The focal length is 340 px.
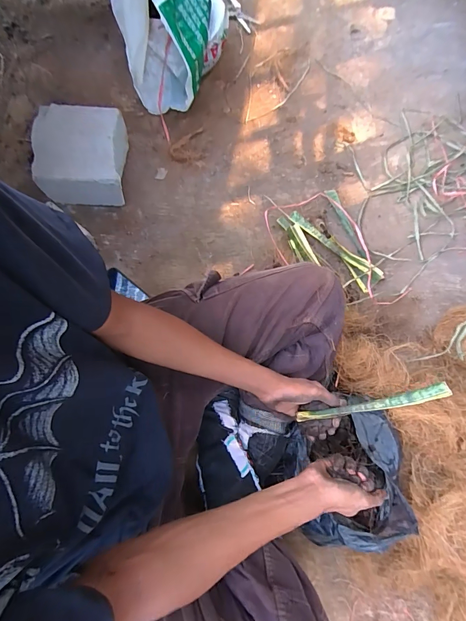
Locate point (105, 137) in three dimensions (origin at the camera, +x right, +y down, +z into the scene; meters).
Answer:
(-0.283, -0.383, 0.753)

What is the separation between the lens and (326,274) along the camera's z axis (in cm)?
58.1

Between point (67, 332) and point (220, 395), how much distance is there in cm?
35.3

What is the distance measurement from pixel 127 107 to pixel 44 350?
822mm

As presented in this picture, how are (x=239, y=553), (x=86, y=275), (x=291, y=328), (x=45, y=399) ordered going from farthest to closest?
1. (x=291, y=328)
2. (x=239, y=553)
3. (x=86, y=275)
4. (x=45, y=399)

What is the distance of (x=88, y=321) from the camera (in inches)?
14.45

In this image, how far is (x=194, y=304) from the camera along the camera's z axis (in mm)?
581

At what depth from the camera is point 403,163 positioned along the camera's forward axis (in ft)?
2.85

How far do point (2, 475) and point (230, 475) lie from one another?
1.190 feet

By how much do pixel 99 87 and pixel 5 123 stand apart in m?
0.25

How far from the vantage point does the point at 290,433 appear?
0.61 meters

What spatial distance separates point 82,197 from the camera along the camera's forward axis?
2.590 ft

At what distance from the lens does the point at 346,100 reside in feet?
3.03

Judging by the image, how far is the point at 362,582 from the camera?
62.2cm

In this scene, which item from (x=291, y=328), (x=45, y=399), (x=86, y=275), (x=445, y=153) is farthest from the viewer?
(x=445, y=153)

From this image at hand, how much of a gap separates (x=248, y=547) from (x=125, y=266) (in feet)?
1.98

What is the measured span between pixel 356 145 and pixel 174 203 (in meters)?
0.50

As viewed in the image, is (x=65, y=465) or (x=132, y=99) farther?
(x=132, y=99)

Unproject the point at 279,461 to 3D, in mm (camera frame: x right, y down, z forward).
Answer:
(87, 279, 627)

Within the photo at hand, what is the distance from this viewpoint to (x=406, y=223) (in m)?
0.83

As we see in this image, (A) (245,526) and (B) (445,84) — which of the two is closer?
(A) (245,526)

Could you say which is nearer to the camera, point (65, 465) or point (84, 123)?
point (65, 465)

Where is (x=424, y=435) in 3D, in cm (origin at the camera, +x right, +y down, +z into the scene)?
(35.1, 23.0, 62.4)
